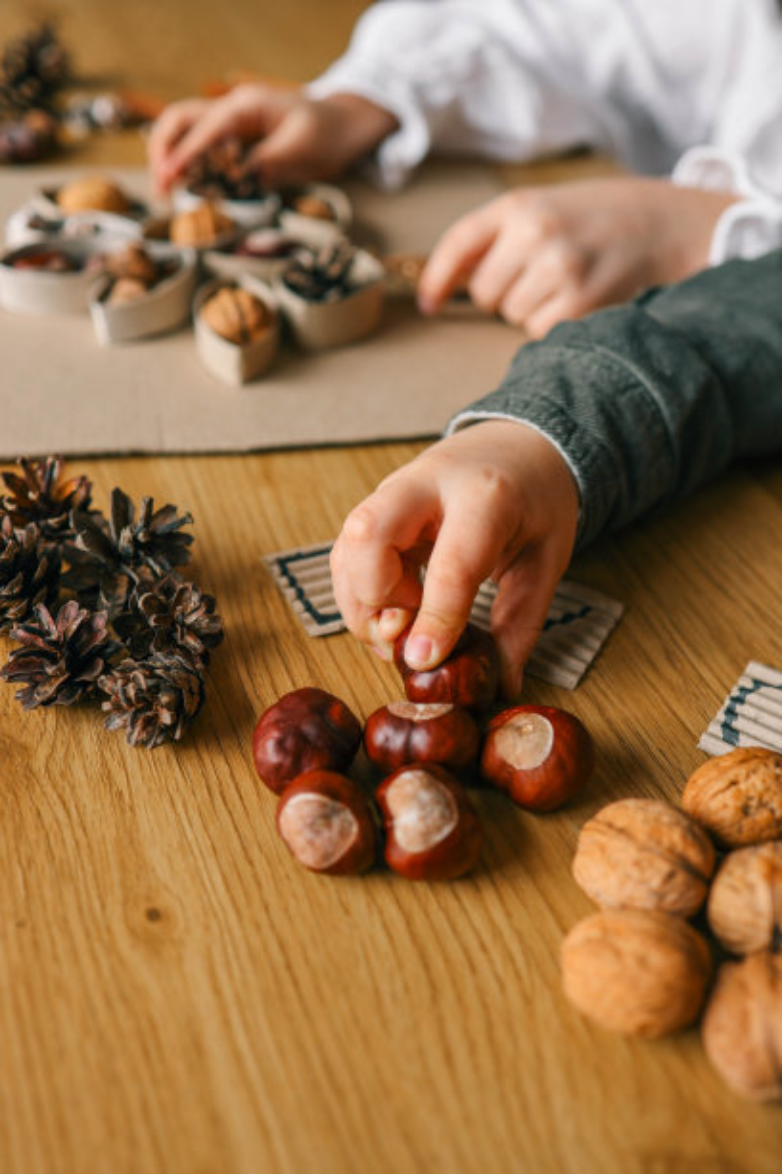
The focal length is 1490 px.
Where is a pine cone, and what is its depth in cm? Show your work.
Pixel: (123, 551)
Endpoints: (69, 587), (188, 515)
Size in pixels = sqrt((188 - 69)^2 + (587 - 515)^2) = 139 px
Physical size: about 4.0 cm
Distance = focal length * physical size / size in pixels = 1490 * 4.0 / 139 = 42.9 cm
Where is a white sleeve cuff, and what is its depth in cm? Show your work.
Pixel: (391, 100)
Endpoints: (342, 62), (414, 167)
Size in pixels = sqrt((414 - 342)^2 + (167 - 62)^2) = 127 px
Physical size: about 6.0 cm
Distance = focal length * physical size / size in pixels = 1490 * 6.0 / 127 = 70.4 cm
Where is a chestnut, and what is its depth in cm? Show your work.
Pixel: (428, 823)
Endpoints: (405, 766), (449, 879)
Size in pixels = sqrt((449 - 405)^2 + (879 - 766)^2) = 121 px
Physical size: about 3.0 cm
Distance = focal length * physical size / size in pixels = 1490 * 3.0 / 121 = 36.9 cm
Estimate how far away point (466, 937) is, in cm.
36.3
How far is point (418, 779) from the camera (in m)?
0.375
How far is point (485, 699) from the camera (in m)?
0.406
